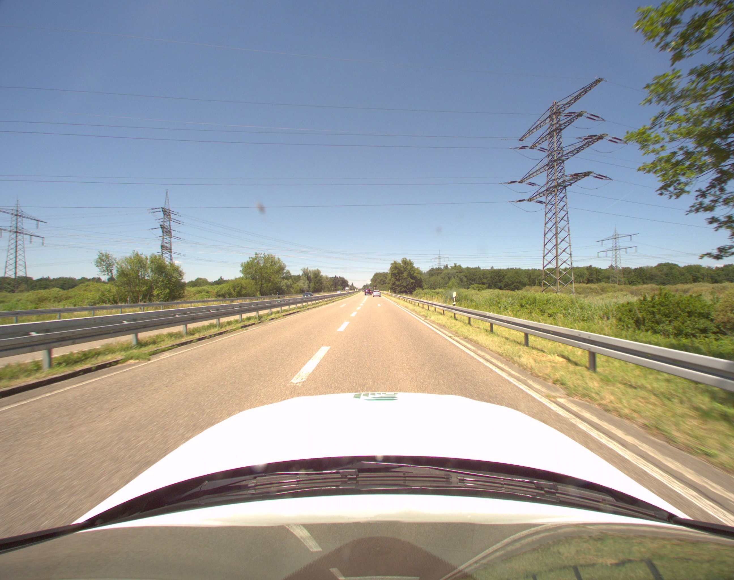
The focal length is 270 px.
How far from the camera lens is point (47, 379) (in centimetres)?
477

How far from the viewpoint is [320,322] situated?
13465mm

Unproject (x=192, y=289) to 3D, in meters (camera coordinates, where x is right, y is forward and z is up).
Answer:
(-35.67, 54.73, -0.15)

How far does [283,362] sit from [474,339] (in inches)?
202

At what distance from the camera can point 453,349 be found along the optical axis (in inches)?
268

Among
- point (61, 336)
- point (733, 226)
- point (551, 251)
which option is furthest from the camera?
point (551, 251)

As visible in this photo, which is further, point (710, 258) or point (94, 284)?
point (94, 284)

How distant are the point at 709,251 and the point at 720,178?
178cm

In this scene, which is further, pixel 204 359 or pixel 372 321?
pixel 372 321

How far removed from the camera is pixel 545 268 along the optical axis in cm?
3257

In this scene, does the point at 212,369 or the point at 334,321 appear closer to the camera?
the point at 212,369

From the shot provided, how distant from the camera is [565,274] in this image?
106 feet

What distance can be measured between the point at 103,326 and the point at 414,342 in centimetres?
825

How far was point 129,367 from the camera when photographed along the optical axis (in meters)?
5.83

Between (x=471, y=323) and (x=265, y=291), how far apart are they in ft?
233

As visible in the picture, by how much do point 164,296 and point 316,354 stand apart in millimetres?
37970

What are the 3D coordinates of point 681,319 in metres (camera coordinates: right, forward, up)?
(17.40, 15.43, -1.69)

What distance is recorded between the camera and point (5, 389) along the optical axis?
14.0ft

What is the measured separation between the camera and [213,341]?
28.6 feet

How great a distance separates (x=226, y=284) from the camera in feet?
186

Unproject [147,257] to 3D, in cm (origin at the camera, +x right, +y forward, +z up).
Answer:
(-2932, 3592, 406)

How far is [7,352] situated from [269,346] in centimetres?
455

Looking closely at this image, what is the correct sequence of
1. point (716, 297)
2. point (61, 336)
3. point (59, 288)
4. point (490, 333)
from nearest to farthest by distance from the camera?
point (61, 336), point (490, 333), point (716, 297), point (59, 288)
